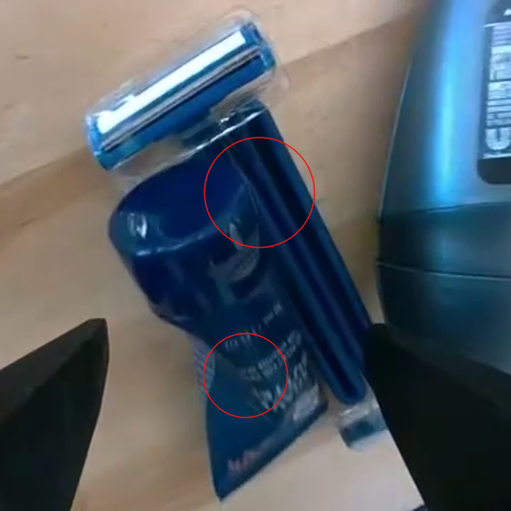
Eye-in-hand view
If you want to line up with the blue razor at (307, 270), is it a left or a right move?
right
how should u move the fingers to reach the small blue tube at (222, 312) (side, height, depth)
left 5 mm, up 15 mm, back 16 mm
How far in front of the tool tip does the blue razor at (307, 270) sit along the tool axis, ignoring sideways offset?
roughly 12 mm
